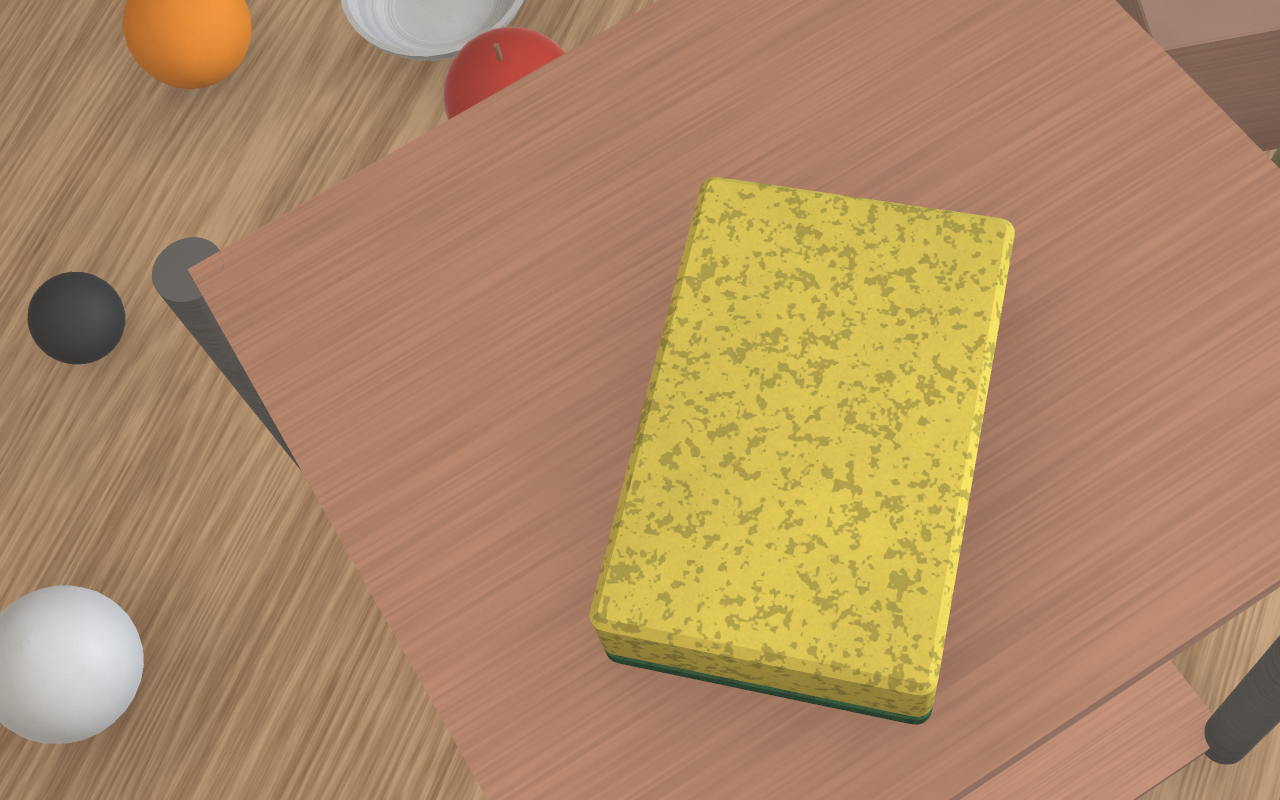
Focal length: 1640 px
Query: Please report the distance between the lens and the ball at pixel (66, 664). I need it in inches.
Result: 25.5 inches
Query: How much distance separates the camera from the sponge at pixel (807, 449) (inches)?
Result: 13.6 inches
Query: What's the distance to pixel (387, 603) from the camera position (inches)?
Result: 14.6 inches
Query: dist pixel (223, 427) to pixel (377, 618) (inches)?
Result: 4.8 inches
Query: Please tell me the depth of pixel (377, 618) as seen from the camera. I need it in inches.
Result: 27.7 inches
